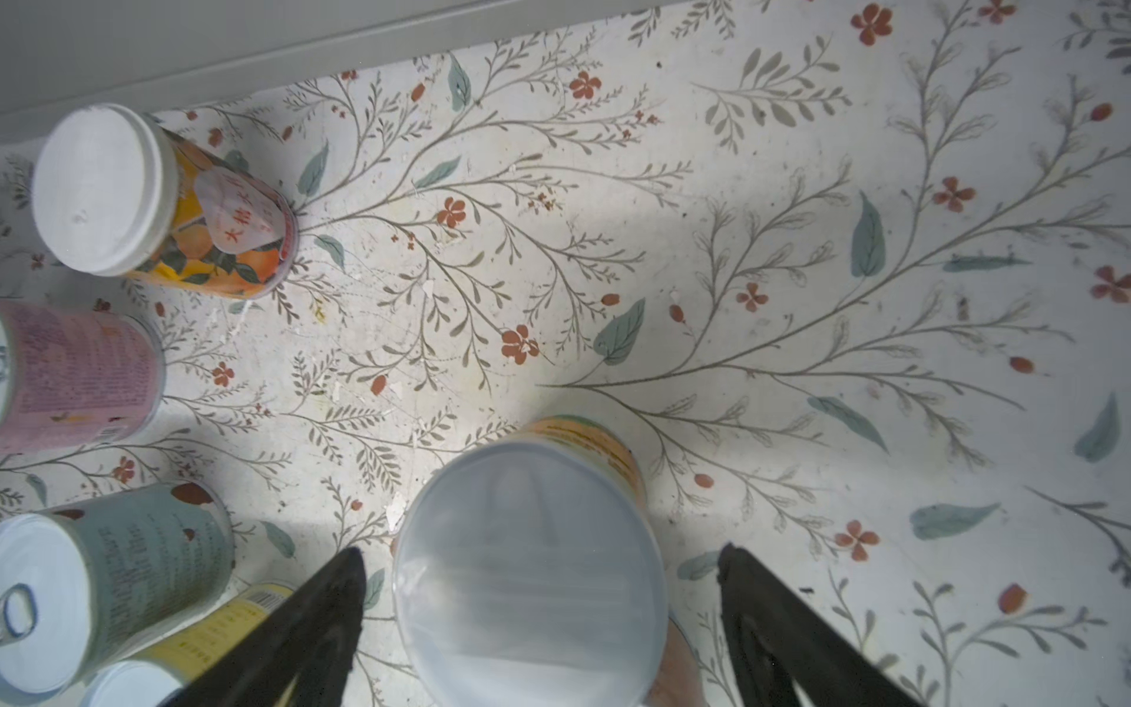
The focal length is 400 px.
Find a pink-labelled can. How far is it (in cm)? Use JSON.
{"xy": [84, 362], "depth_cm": 20.6}
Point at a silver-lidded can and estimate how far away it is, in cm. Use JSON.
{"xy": [112, 565], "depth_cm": 17.2}
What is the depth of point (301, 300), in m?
0.225
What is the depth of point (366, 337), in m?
0.215
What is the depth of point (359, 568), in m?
0.091
